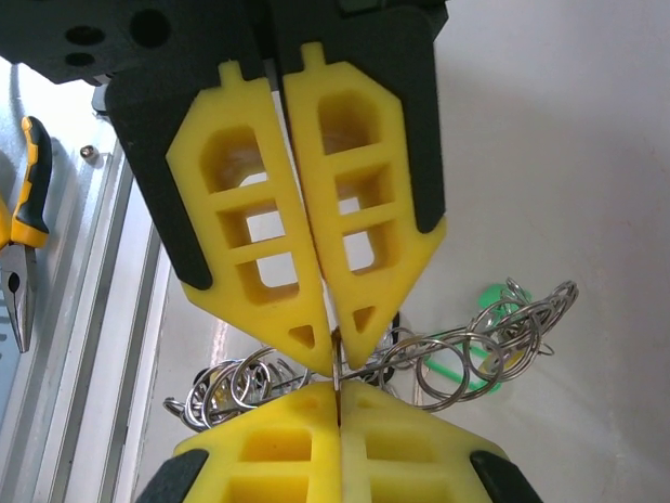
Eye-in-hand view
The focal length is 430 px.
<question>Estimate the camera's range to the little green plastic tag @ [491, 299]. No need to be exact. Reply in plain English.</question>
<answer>Looking through the camera, the little green plastic tag @ [491, 299] is about 0.25 m away.</answer>
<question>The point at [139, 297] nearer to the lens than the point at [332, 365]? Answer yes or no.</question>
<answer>No.</answer>
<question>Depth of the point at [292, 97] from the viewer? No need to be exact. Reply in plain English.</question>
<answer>In this image, the depth of the point at [292, 97] is roughly 0.07 m.</answer>
